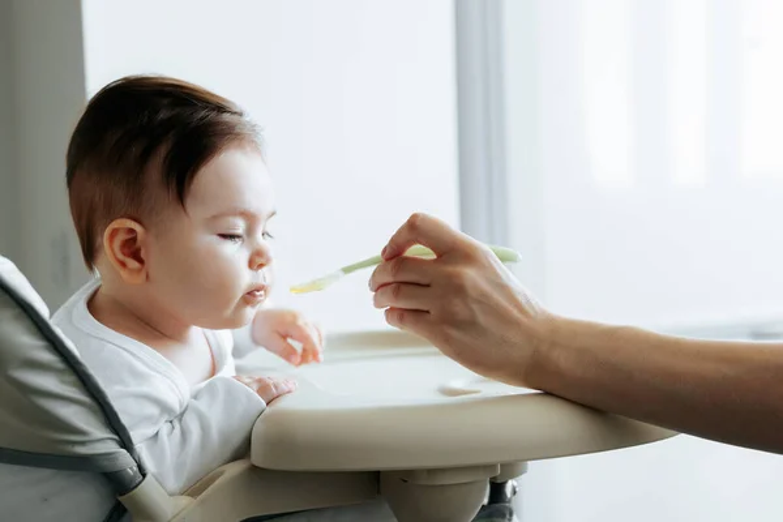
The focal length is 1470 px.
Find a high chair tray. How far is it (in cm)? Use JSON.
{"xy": [423, 413], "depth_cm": 92.0}
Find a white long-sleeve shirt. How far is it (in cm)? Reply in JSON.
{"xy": [165, 397], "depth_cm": 100.1}
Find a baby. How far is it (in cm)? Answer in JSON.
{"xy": [175, 272], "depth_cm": 107.2}
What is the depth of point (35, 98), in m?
1.550
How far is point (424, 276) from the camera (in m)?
1.015
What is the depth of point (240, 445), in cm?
98.7
